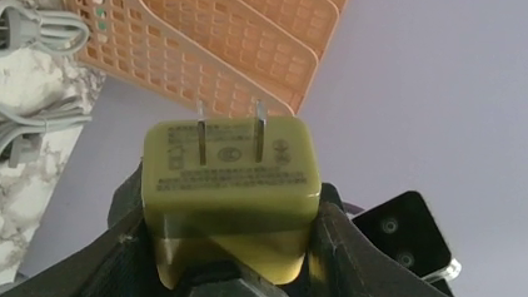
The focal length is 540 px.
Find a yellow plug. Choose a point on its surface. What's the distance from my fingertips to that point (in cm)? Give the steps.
Where the fingertips would meet: at (227, 198), depth ≈ 14.9 cm
Yellow plug: at (232, 183), depth ≈ 12.1 cm
Forward = object depth − fingertip depth = 12.1 − 14.9 = -2.8 cm
Right of the fingertips ≈ 0.2 cm
Down from the fingertips ≈ -0.7 cm
Total distance = √(forward² + right² + down²) = √((-2.8)² + 0.2² + (-0.7)²) = 2.9 cm
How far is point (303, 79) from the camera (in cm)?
64.6
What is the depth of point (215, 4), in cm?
61.3
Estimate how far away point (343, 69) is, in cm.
81.7
